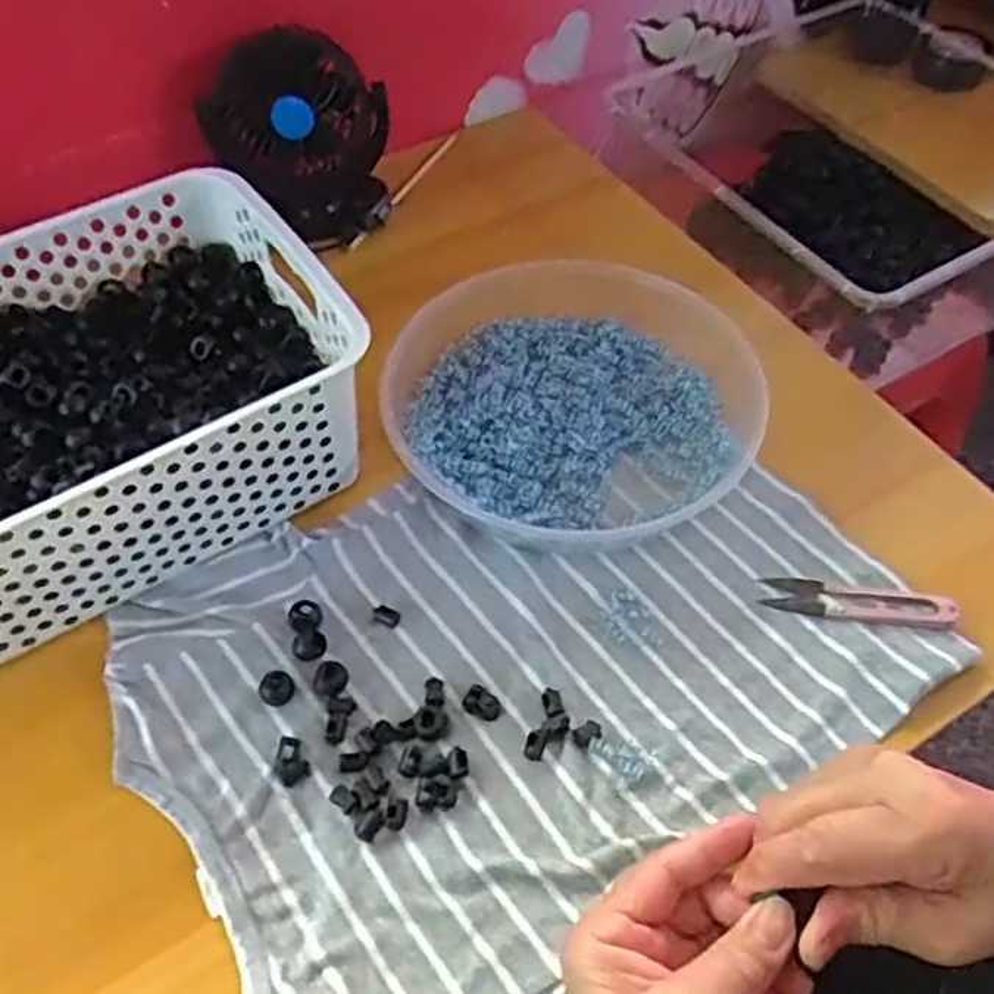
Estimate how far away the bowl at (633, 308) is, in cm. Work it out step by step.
Opposite edges: (379, 403), (769, 403)
Physical span: about 24.2 cm
Span in the image = 769 - 379 = 390 px
Focal length: about 950 px
Depth = focal length * physical span / span in the image = 950 * 24.2 / 390 = 58.9 cm
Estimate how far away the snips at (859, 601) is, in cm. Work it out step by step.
Opposite edges: (763, 585), (959, 611)
Physical span: about 10.8 cm
Span in the image = sqrt((959 - 763)^2 + (611 - 585)^2) = 198 px
Depth = focal length * physical span / span in the image = 950 * 10.8 / 198 = 51.8 cm
